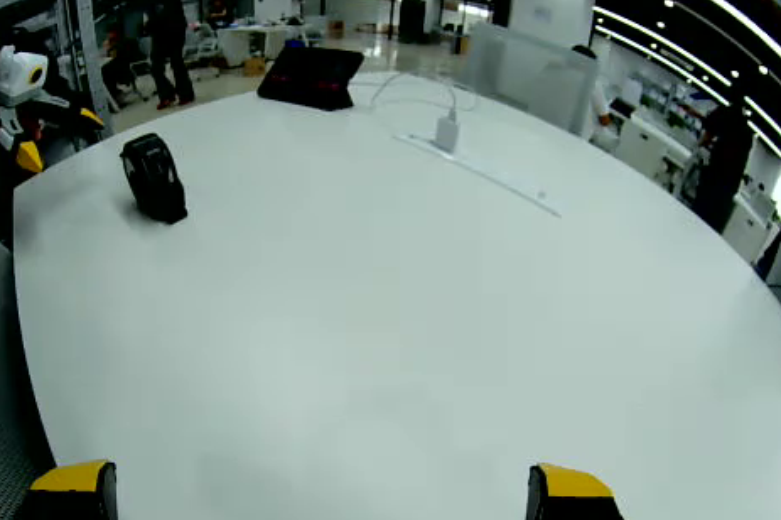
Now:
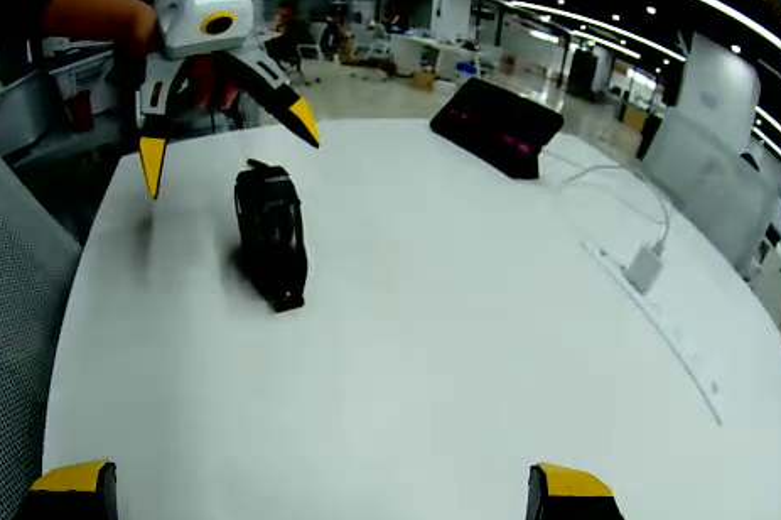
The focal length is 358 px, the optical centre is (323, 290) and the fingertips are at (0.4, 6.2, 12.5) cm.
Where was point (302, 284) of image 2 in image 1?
[183, 203]
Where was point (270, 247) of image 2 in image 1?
[156, 184]
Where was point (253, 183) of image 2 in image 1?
[136, 145]
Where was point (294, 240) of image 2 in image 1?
[171, 175]
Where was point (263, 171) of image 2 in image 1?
[140, 137]
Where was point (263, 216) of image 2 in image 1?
[148, 160]
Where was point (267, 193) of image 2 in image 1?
[147, 147]
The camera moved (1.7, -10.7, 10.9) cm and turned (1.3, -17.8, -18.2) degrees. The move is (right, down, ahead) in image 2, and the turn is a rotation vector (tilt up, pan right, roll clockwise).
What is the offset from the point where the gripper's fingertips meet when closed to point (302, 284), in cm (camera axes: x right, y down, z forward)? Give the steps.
In image 1: (183, 203)
Lens distortion: too large to triangulate
Depth ~ 27.6 cm
Right of the camera = (x - centre x) * depth / focal length = (302 - 323) * 27.6 / 358 = -1.6 cm
Down from the camera = (y - centre y) * depth / focal length = (284 - 290) * 27.6 / 358 = -0.5 cm
Offset = (right, down, depth) - fingertips = (-1.6, -0.5, 27.6) - (0.4, 6.2, 12.5) = (-2.0, -6.7, 15.1) cm
Between the fingers? no
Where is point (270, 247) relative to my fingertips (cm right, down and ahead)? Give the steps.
In image 1: (156, 184)
Lens distortion: too large to triangulate
Depth ~ 26.6 cm
Right of the camera = (x - centre x) * depth / focal length = (270 - 323) * 26.6 / 358 = -3.9 cm
Down from the camera = (y - centre y) * depth / focal length = (247 - 290) * 26.6 / 358 = -3.2 cm
Offset = (right, down, depth) - fingertips = (-3.9, -3.2, 26.6) - (0.4, 6.2, 12.5) = (-4.3, -9.4, 14.1) cm
Between the fingers? no
